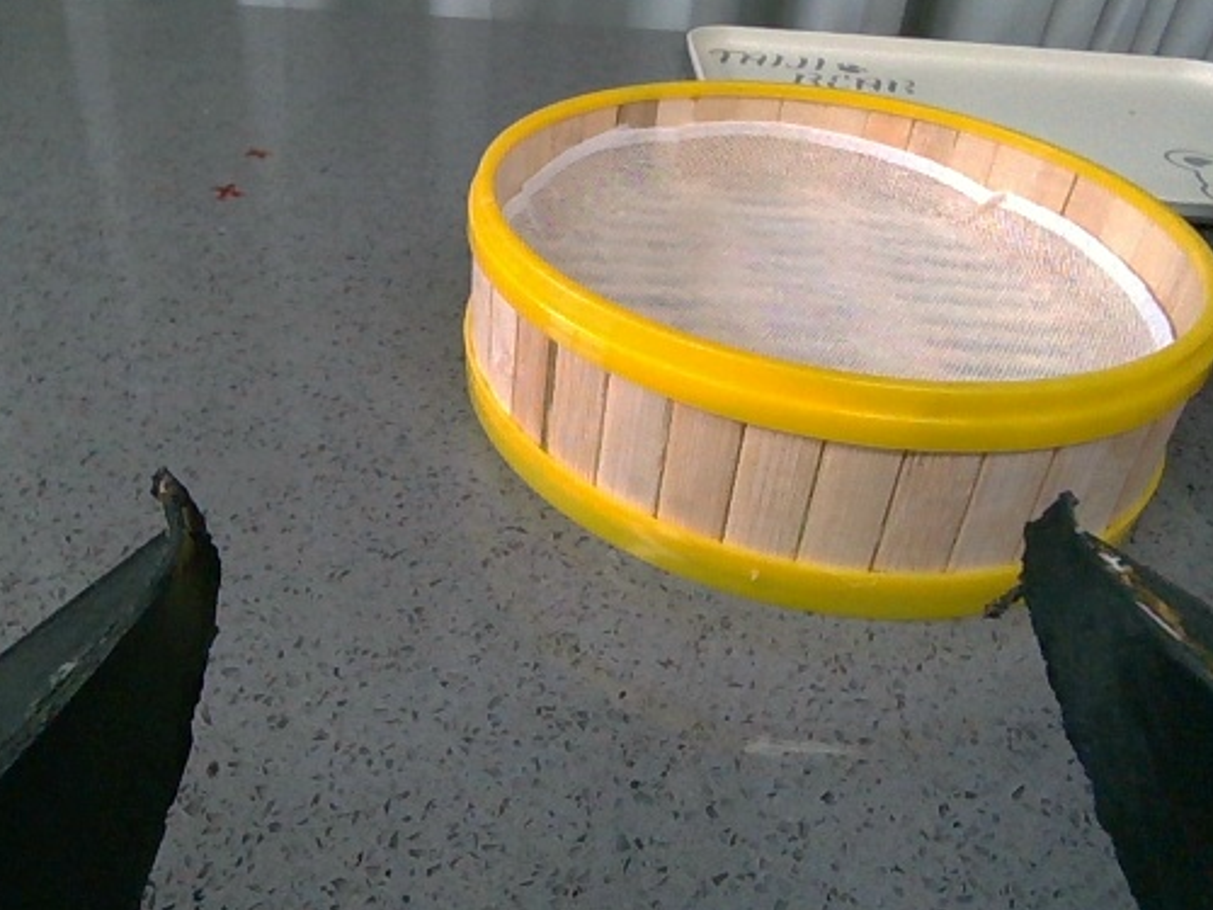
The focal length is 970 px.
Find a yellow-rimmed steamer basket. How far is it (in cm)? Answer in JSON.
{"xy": [777, 479], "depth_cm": 21.9}
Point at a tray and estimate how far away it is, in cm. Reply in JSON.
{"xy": [1175, 124], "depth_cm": 59.5}
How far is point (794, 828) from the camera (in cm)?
18.8
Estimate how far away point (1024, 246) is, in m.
0.343
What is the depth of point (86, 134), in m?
0.495
